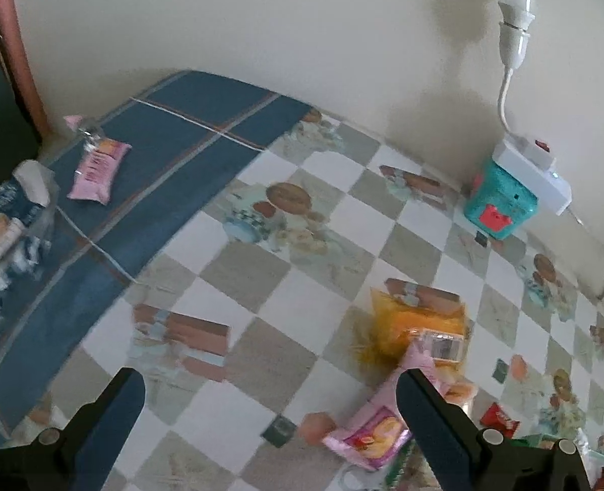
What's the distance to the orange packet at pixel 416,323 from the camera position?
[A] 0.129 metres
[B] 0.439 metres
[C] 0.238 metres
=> C
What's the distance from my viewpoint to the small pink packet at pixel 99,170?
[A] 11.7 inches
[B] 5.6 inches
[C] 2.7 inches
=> A
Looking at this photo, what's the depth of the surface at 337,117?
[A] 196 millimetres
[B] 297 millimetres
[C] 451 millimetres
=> C
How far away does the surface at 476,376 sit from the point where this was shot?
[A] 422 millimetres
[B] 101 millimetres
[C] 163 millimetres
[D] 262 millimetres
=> D
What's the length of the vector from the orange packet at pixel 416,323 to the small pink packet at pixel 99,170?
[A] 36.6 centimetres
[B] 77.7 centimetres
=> A
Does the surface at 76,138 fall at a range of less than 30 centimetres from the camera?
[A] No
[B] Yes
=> A
